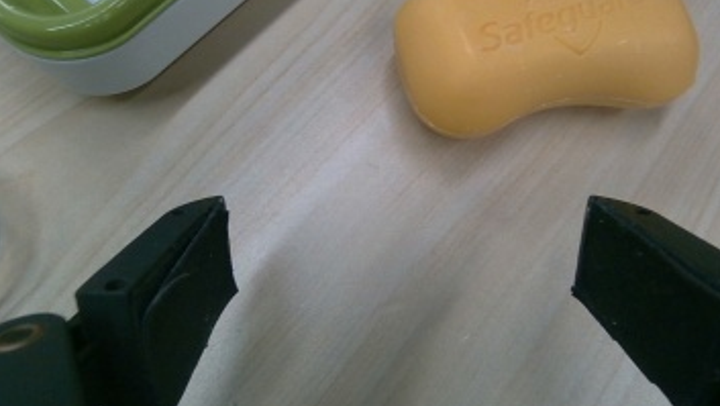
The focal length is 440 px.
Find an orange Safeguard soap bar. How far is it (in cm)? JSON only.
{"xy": [545, 45], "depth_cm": 13.0}
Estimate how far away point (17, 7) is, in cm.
11.1
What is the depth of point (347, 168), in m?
0.14
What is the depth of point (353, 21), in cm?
16.2
